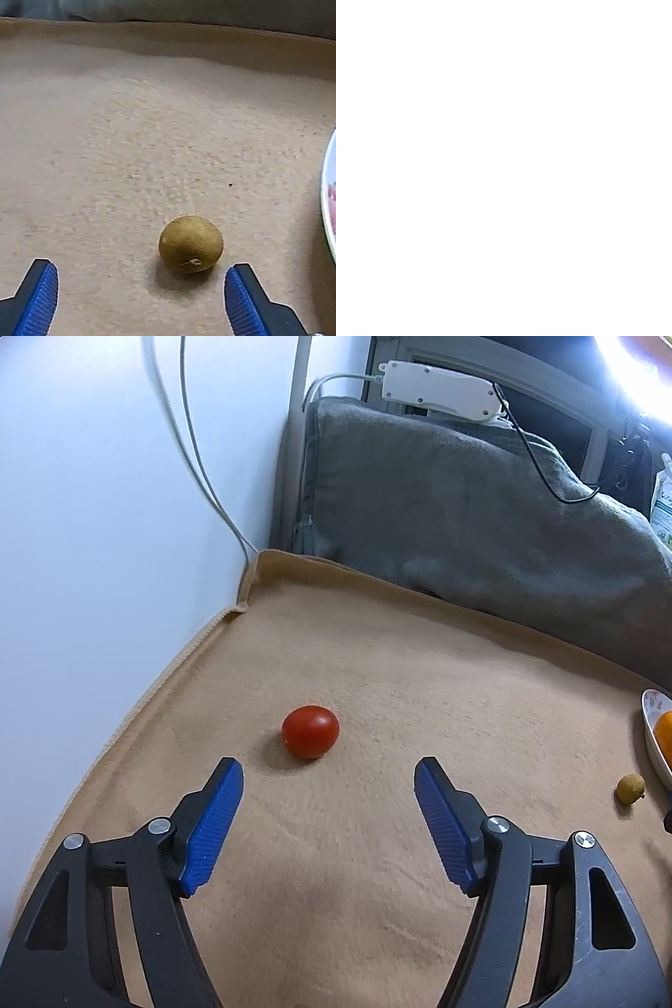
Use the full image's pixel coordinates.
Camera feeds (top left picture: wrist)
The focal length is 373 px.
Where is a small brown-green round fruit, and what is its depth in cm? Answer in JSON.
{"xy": [190, 244], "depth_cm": 15.4}
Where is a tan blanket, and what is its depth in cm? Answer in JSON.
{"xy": [74, 132], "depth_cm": 26.0}
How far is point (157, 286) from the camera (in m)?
0.169
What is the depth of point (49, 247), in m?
0.199
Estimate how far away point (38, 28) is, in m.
0.374
